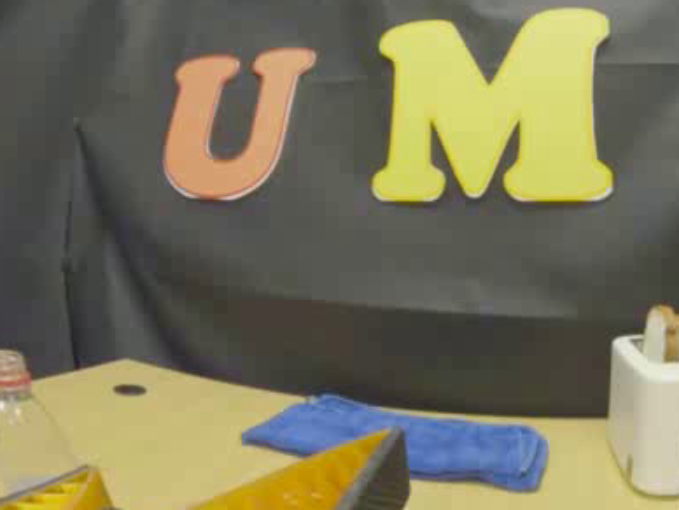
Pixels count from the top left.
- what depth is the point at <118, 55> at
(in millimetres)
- 1146 mm
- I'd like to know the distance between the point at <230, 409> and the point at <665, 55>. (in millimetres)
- 864 mm
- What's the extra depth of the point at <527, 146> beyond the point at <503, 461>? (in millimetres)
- 144 mm
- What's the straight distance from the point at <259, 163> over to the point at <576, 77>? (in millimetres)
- 546 mm
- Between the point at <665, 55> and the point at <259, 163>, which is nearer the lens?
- the point at <665, 55>
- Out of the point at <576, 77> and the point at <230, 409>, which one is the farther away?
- the point at <230, 409>
